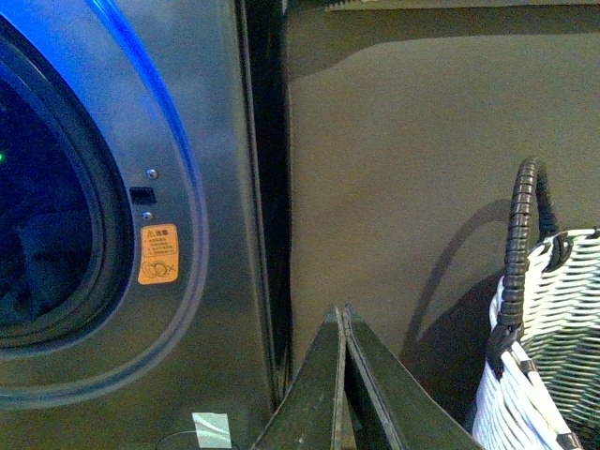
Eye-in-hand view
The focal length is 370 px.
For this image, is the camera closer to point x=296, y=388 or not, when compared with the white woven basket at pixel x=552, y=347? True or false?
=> True.
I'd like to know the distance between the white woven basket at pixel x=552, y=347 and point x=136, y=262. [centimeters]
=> 45.9 centimeters.
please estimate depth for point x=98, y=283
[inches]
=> 13.7 inches.
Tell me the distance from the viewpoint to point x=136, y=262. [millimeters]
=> 334 millimeters.
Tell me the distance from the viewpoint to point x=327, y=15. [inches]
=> 9.8 inches.
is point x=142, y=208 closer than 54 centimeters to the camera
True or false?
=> True.
